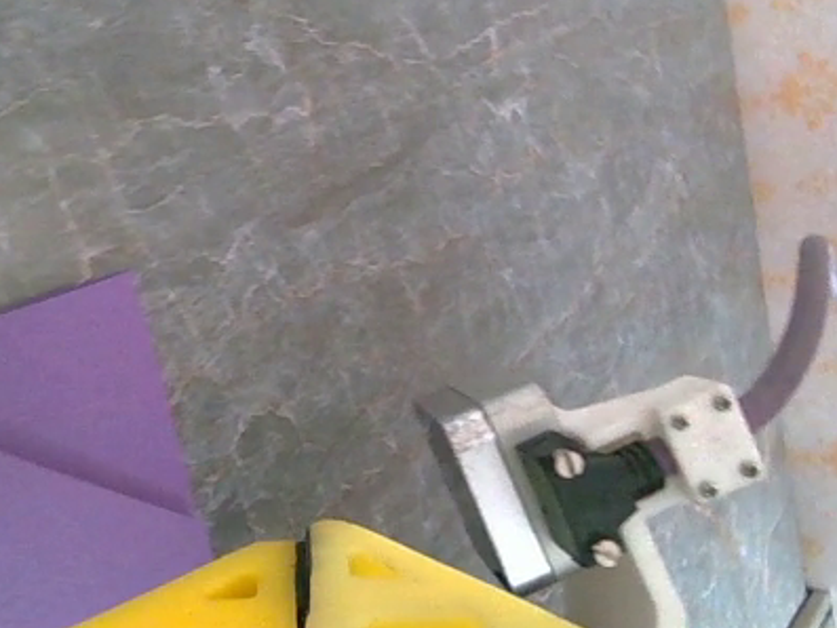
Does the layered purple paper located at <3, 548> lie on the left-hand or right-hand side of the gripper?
left
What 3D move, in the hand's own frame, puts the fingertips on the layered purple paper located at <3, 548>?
left: 6.2 cm; down: 4.8 cm; forward: 5.1 cm
